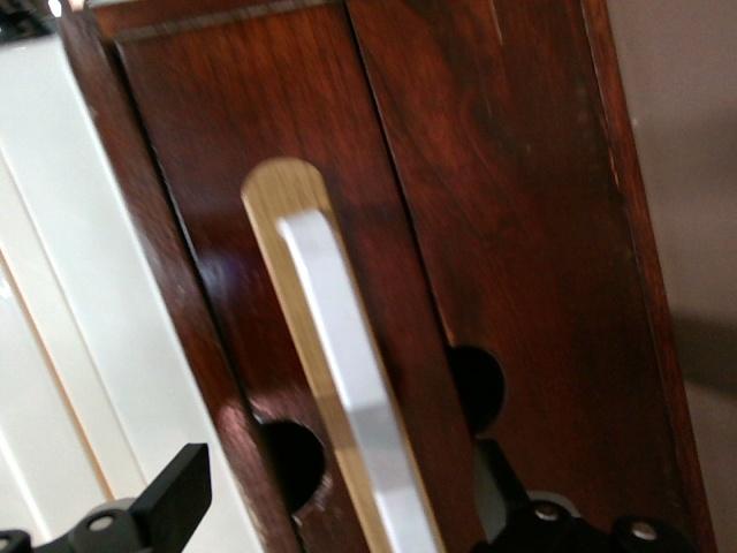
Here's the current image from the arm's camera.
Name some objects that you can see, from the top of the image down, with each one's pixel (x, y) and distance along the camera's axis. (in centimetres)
- dark brown wooden cabinet: [477, 161], 17.7 cm
- white door handle: [288, 206], 15.8 cm
- white cabinet: [99, 389], 15.4 cm

